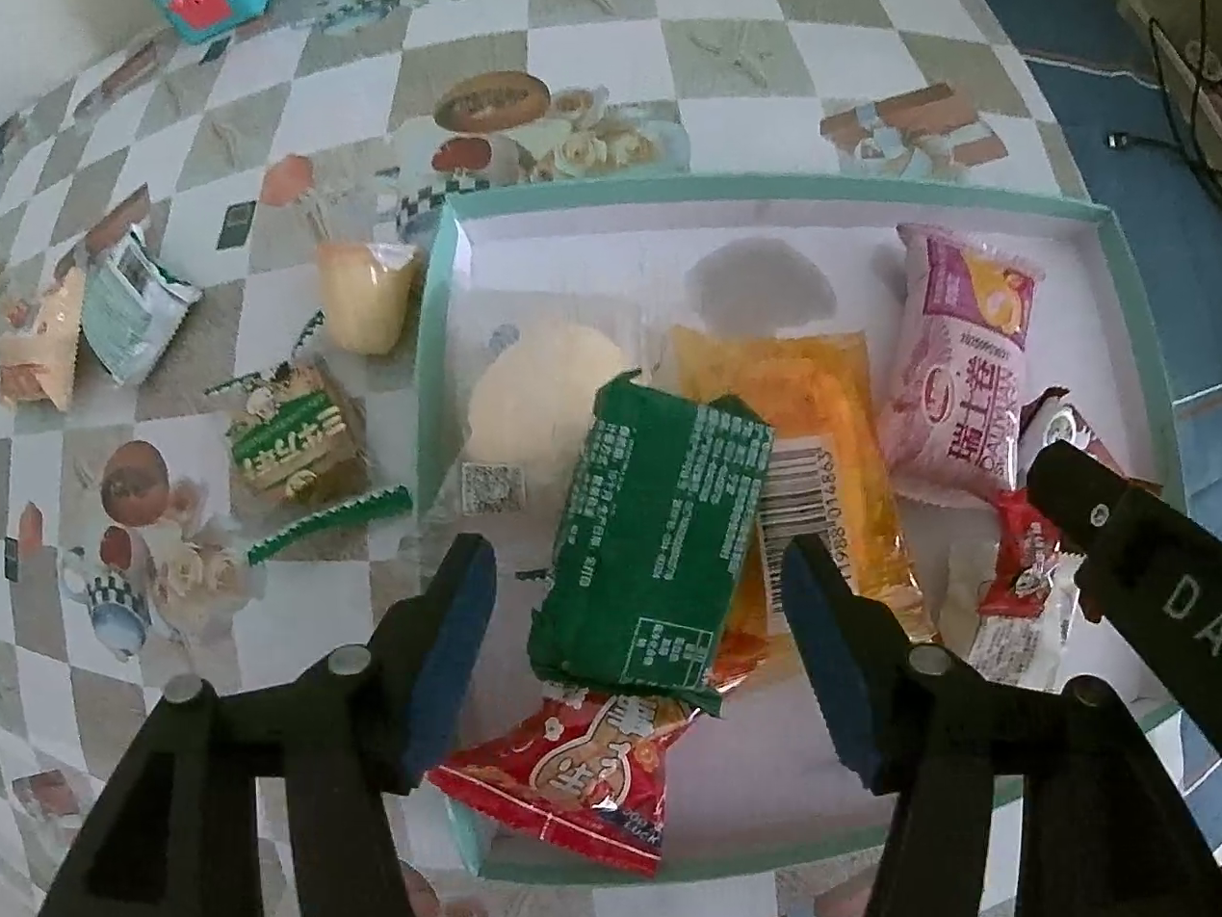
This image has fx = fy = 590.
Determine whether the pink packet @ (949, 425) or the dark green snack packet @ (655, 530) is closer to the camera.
dark green snack packet

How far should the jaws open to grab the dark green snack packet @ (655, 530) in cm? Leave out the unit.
4.3

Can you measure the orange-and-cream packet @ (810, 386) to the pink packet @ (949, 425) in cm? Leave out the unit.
5.2

